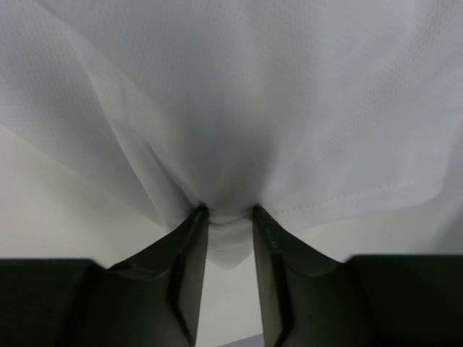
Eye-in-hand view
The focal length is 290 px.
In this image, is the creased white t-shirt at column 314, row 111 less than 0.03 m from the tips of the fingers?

no

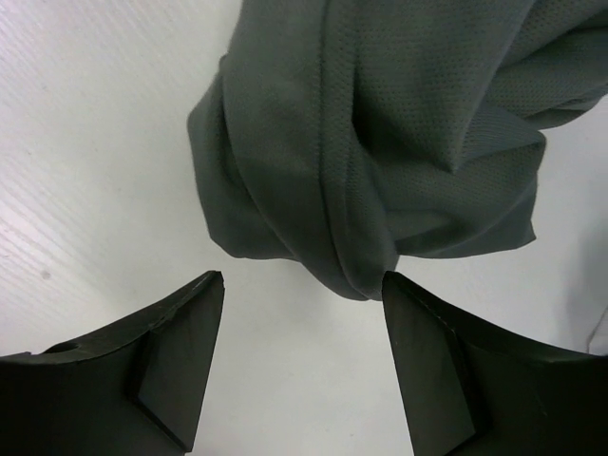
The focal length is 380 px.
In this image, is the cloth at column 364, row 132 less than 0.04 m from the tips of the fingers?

no

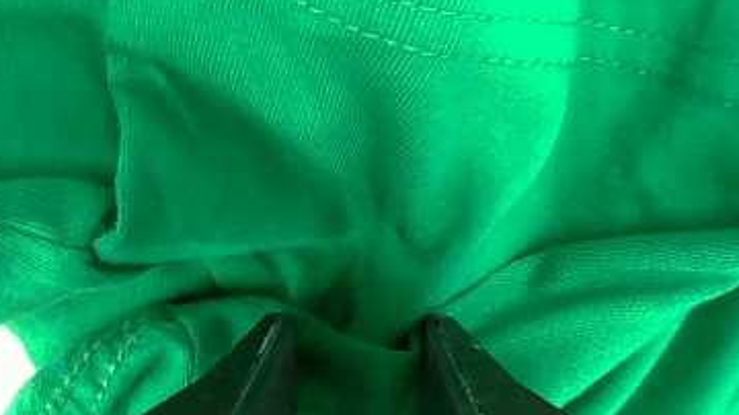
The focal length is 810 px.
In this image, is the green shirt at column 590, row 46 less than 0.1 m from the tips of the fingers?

yes

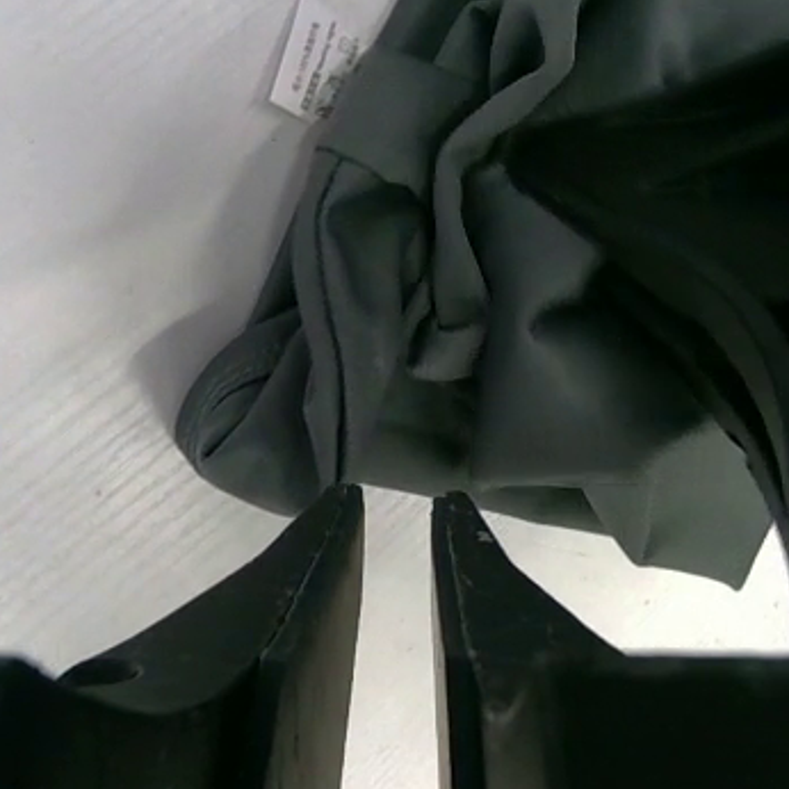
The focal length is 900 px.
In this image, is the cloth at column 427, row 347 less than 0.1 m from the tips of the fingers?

yes

